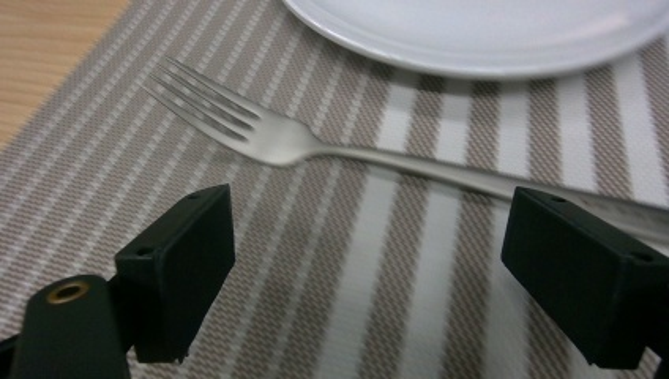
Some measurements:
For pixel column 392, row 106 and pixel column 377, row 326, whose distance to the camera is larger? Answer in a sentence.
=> My answer is pixel column 392, row 106.
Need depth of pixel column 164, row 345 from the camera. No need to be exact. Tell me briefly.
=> Depth: 64 millimetres.
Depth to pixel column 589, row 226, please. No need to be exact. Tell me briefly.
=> Roughly 71 millimetres from the viewpoint.
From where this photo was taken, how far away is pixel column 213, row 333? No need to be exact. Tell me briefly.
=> Estimated at 105 millimetres.
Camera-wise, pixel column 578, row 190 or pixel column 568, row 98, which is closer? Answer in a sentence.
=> That would be pixel column 578, row 190.
